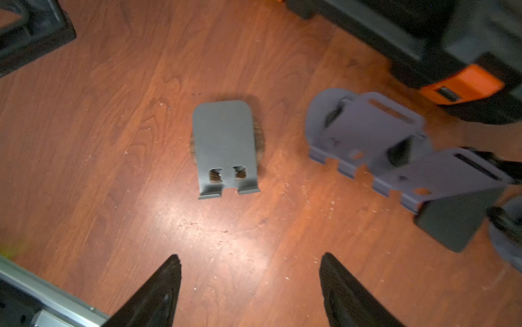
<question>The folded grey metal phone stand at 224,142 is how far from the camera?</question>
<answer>20.9 cm</answer>
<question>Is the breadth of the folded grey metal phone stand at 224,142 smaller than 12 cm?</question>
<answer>Yep</answer>
